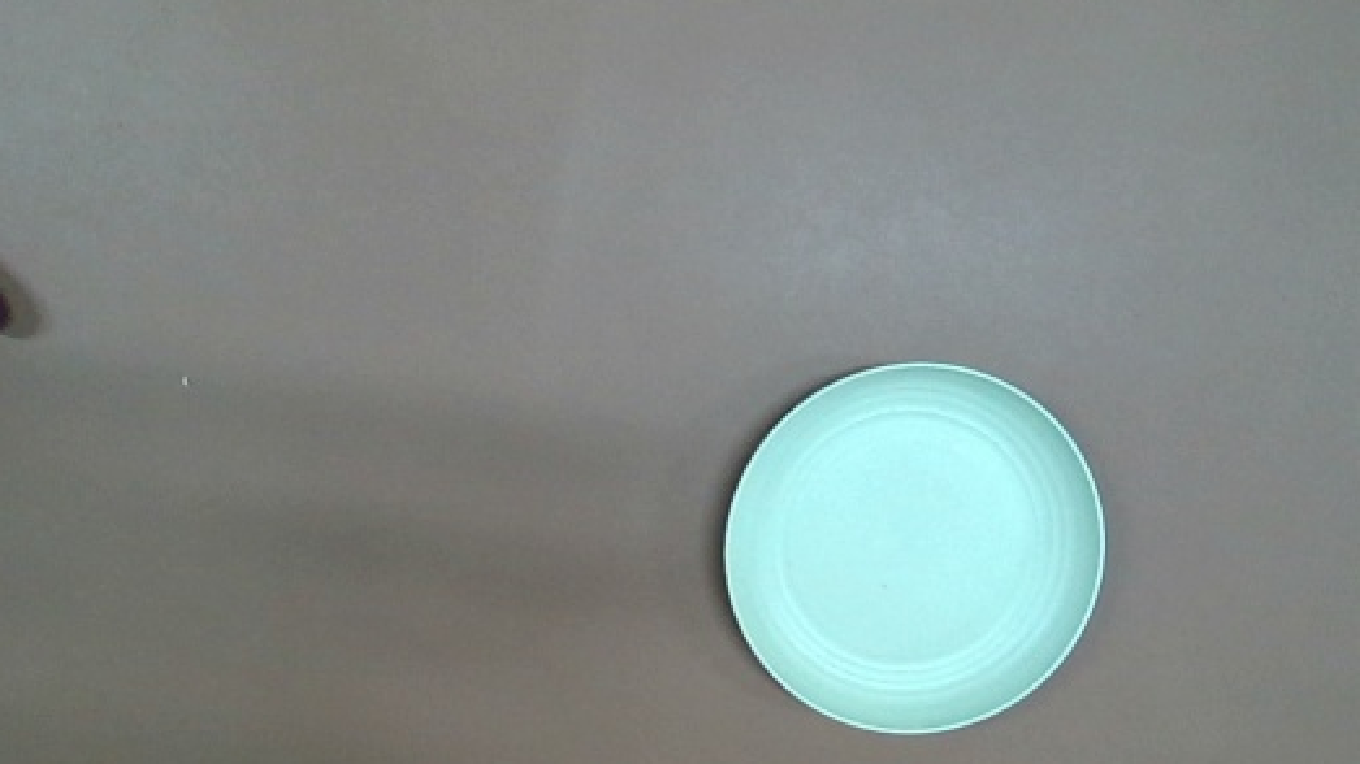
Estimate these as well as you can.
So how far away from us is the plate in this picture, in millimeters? Approximately 606mm
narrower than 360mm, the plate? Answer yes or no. Yes
